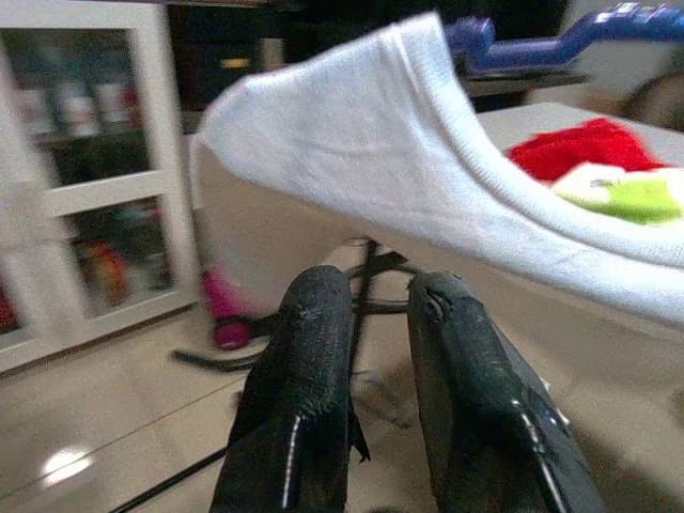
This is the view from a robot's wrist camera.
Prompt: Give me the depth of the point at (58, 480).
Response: It's roughly 836 mm from the lens.

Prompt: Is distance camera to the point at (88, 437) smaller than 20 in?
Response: no

